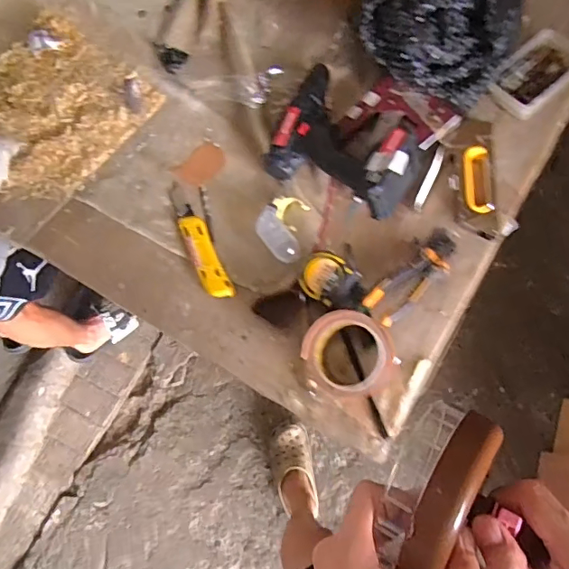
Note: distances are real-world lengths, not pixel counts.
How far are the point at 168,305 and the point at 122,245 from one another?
0.397 ft

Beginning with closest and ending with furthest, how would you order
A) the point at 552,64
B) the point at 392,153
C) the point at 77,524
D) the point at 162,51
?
the point at 392,153, the point at 552,64, the point at 162,51, the point at 77,524

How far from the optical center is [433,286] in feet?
2.164

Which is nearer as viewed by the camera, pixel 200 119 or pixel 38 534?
pixel 200 119

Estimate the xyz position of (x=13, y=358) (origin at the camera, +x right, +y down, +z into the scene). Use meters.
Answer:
(-0.810, 0.223, 1.595)

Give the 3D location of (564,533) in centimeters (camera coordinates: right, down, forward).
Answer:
(15.7, 14.0, 26.9)

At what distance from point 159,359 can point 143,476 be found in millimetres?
317

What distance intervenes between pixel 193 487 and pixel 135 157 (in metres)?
0.938

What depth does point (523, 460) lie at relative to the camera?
1275mm

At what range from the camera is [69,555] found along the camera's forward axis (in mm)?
1359

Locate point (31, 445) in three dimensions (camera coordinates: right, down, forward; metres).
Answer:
(-0.687, 0.442, 1.442)

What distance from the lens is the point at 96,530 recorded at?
1364 mm

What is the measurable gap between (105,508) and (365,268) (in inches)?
42.55

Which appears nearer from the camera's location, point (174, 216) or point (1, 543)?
point (174, 216)

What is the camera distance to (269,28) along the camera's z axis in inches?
32.14

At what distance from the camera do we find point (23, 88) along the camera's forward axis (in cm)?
82.5

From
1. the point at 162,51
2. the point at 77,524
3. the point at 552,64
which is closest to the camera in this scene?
the point at 552,64

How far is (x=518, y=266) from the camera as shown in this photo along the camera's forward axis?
145.4cm

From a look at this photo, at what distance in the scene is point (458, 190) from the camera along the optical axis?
2.229 ft

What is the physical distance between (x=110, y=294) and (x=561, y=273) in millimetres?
1265

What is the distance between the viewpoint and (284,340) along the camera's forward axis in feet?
2.206

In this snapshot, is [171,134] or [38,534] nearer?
[171,134]

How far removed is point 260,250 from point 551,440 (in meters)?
1.050
